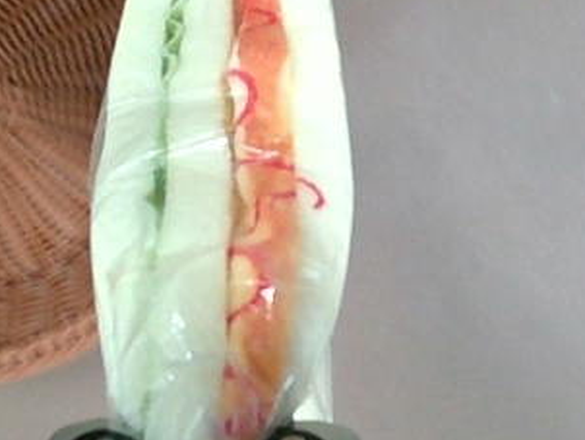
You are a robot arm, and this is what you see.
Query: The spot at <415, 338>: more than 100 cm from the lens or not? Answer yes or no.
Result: no
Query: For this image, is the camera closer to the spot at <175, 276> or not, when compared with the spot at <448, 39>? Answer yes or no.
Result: yes
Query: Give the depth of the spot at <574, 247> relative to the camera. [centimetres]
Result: 41.2 cm, roughly.
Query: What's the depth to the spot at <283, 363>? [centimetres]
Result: That's 13.0 cm.
